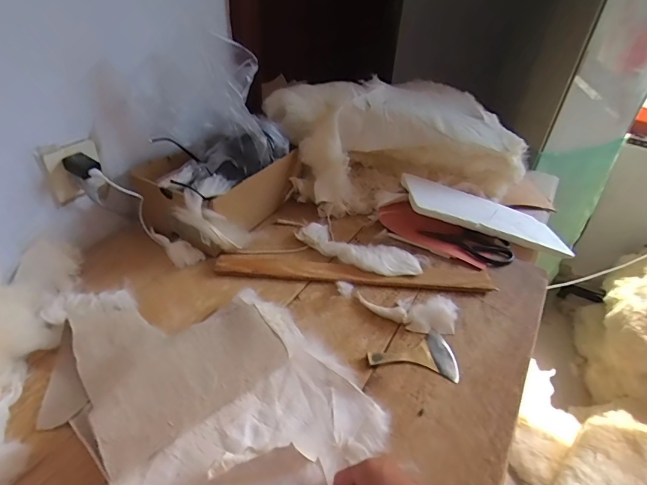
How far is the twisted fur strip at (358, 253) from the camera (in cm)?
78.3
